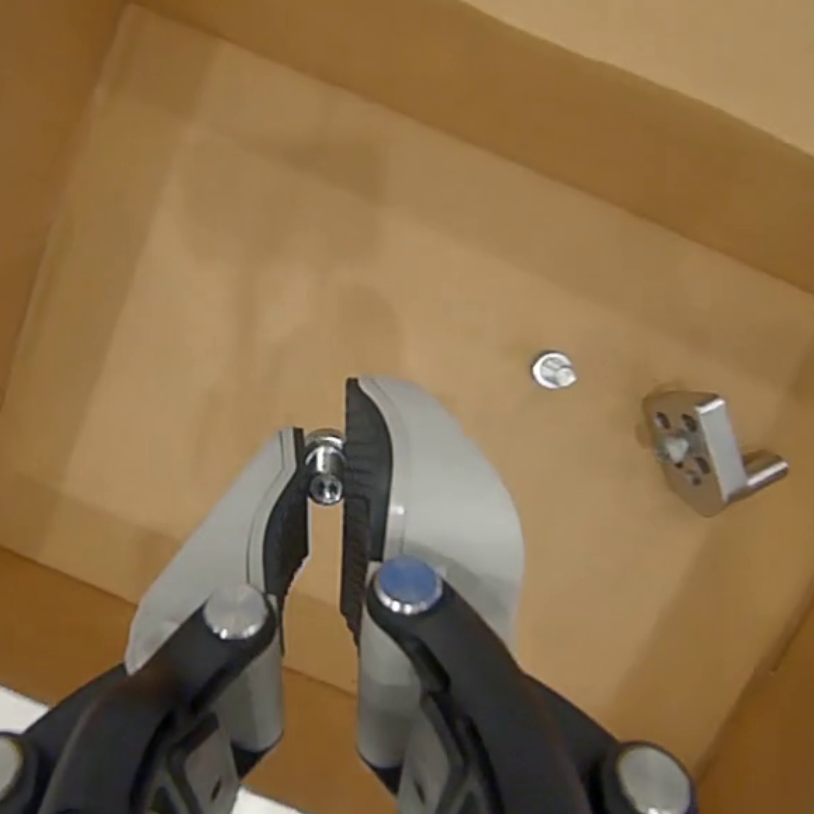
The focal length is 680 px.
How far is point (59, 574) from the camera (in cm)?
25.2
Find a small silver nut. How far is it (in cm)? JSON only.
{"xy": [553, 373], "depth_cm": 23.2}
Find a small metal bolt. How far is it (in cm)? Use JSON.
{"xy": [322, 471], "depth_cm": 12.5}
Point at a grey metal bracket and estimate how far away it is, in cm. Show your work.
Pixel: (707, 450)
Opposite edges: (684, 390), (741, 500)
Span in the image = √((741 - 684)² + (500 - 390)²) = 124 px
True span ≈ 3.9 cm
Depth = focal length × true span / span in the image = 680 × 3.9 / 124 = 21.4 cm
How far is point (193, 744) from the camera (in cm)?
7.8
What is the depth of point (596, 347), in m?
0.233
